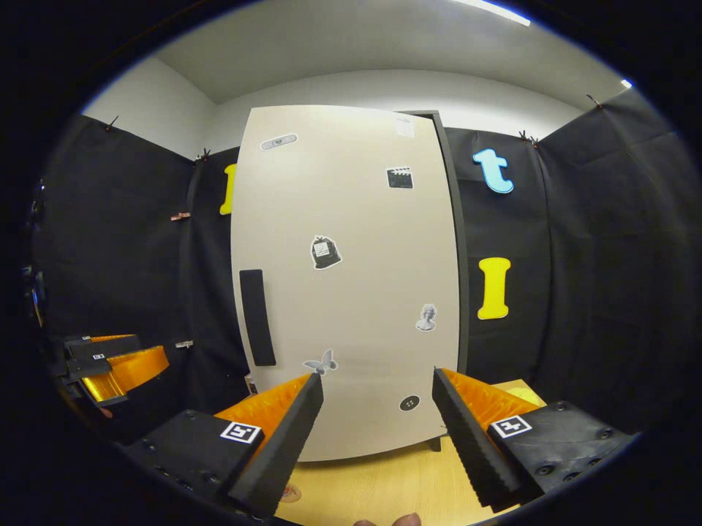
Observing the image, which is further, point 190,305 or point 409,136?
point 190,305

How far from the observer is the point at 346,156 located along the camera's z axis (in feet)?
1.049

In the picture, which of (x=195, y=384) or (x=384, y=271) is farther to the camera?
(x=195, y=384)

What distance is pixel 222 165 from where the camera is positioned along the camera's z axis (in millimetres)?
837

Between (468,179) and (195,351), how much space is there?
1.392m

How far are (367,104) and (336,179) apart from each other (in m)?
1.061

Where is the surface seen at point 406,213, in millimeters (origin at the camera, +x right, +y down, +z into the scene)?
(84, -85, 339)

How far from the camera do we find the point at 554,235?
78.4cm

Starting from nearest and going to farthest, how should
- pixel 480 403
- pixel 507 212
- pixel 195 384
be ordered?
pixel 480 403
pixel 195 384
pixel 507 212

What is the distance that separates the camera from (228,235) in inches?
31.46

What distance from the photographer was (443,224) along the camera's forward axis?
355 millimetres

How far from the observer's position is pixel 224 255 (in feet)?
2.585

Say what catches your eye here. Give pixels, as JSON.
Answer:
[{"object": "handle", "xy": [257, 316]}]

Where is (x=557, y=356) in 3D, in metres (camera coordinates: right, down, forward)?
(0.976, 0.506, 0.696)

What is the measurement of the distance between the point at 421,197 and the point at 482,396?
330 millimetres

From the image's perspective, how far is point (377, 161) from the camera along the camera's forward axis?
1.086 ft

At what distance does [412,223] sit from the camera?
0.341 m

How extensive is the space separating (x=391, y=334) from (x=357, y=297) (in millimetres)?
84
